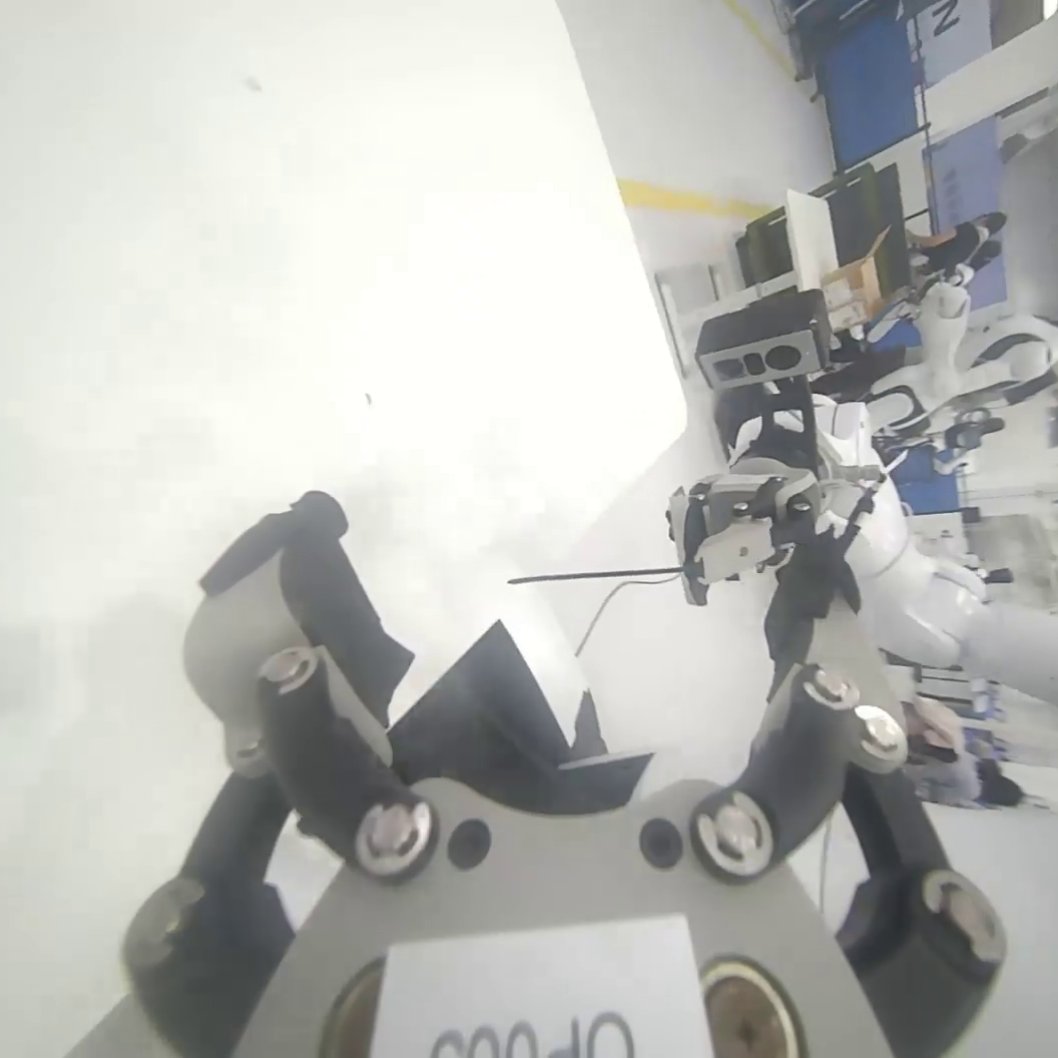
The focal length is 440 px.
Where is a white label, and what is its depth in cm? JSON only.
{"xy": [616, 990], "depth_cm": 4.7}
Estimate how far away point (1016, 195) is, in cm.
539.3
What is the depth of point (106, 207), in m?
0.234
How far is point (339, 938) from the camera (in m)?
0.051
